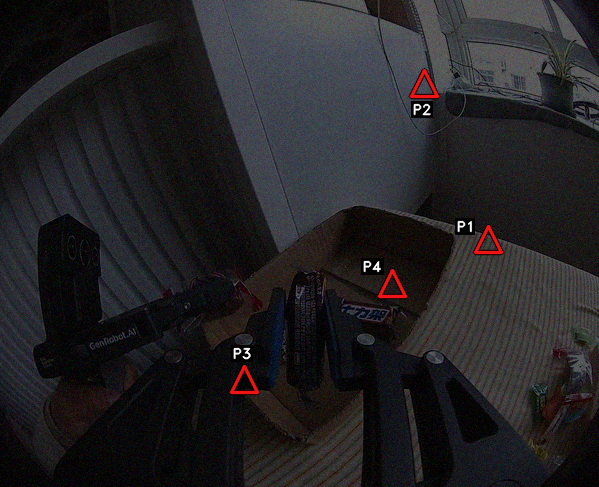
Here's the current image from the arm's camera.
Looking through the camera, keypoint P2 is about 47.1 centimetres away.
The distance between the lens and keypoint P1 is 26.6 centimetres.
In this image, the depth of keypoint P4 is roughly 26.8 centimetres.
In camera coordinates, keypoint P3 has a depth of 6.5 centimetres.
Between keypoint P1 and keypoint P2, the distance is 48.2 centimetres.
